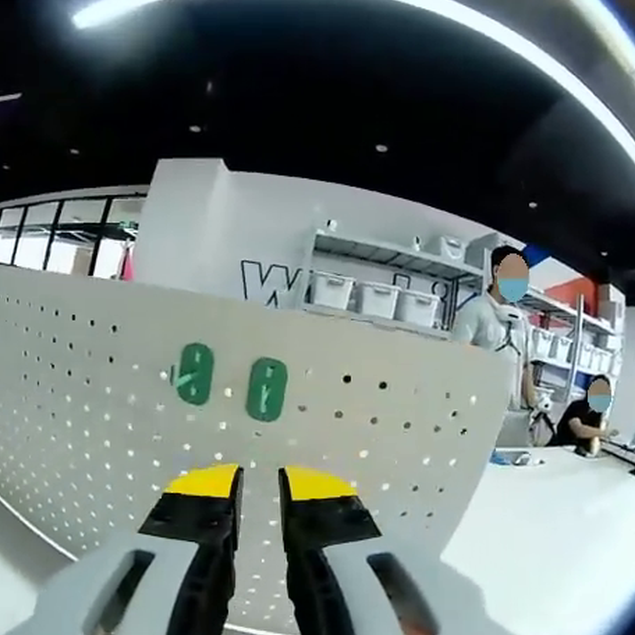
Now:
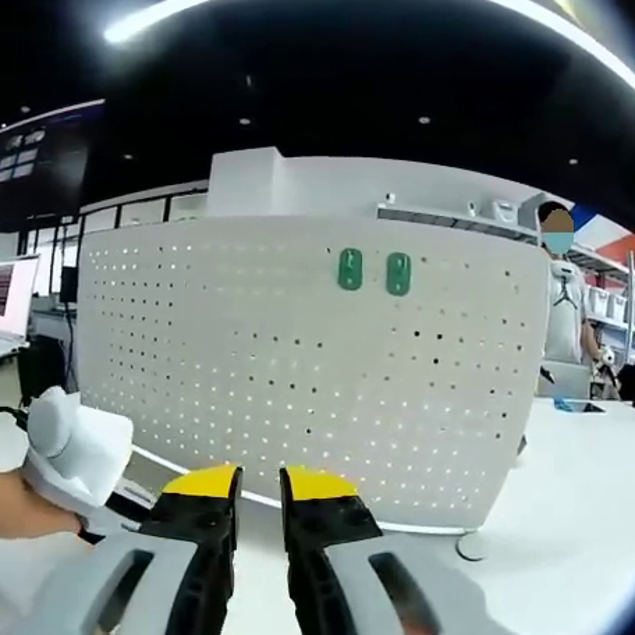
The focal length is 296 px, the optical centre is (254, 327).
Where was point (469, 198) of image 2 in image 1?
[416, 232]
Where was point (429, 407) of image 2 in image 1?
hidden
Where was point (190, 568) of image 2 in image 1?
on the gripper
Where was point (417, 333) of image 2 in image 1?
hidden
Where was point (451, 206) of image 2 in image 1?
[395, 239]
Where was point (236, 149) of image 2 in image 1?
[181, 157]
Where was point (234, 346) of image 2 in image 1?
[69, 438]
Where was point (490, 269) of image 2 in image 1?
[423, 392]
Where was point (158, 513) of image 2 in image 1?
on the gripper
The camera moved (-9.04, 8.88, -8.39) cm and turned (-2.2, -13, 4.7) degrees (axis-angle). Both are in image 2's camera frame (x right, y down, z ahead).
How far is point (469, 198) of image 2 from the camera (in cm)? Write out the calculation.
Same point in image 1: (416, 232)
Lens distortion: too large to triangulate
Depth ≈ 208.0 cm
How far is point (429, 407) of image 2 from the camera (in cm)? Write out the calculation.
Same point in image 1: hidden, so can't triangulate
Depth ≈ 27.0 cm
